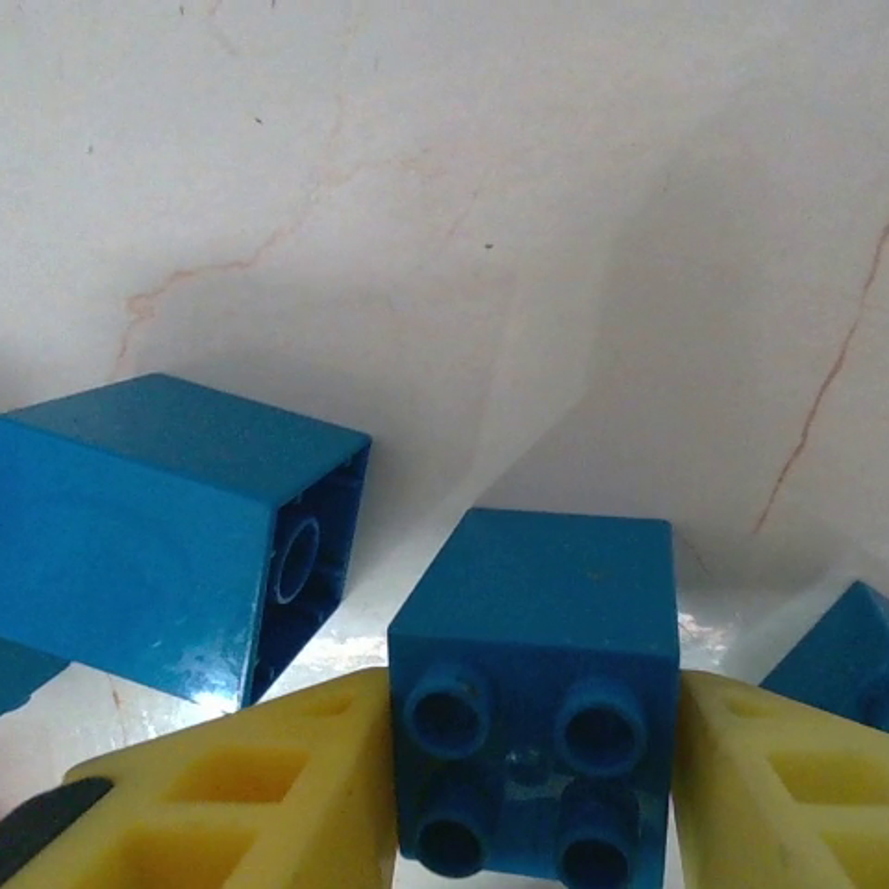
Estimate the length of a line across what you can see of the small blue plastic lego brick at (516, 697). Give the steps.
True span ≈ 3.1 cm
Edges: (391, 689), (674, 708)
Apparent span = √((674 − 391)² + (708 − 689)²) = 284 px
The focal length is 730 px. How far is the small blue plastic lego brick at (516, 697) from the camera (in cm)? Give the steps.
Distance = focal length × true span ÷ apparent span = 730 × 3.1 ÷ 284 = 8.0 cm
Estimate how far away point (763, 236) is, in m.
0.10
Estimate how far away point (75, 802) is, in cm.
6.1
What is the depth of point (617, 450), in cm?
10.8
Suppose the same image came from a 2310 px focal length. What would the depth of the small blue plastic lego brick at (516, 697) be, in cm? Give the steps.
Distance = focal length × true span ÷ apparent span = 2310 × 3.1 ÷ 284 = 25.2 cm
